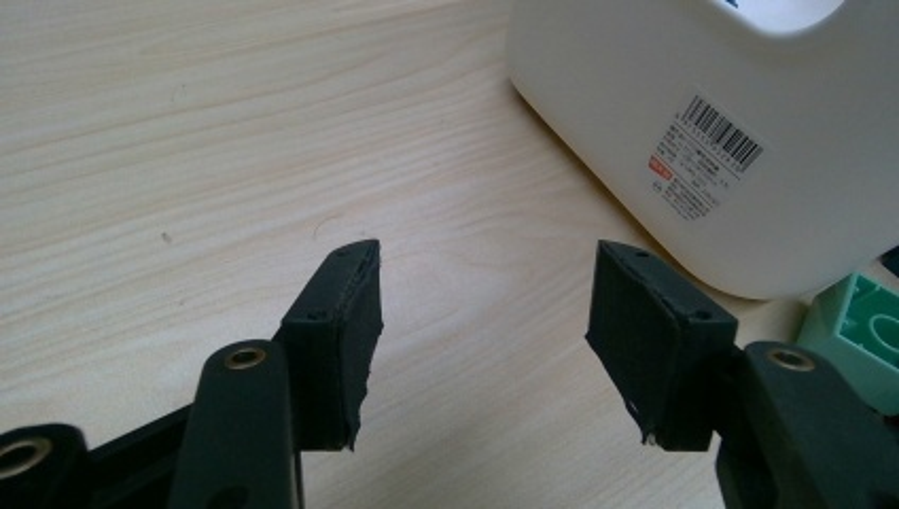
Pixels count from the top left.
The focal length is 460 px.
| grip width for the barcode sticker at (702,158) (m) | 0.027 |
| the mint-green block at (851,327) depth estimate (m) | 0.146 |
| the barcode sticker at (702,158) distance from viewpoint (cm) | 13.7 |
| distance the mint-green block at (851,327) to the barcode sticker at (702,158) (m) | 0.075 |
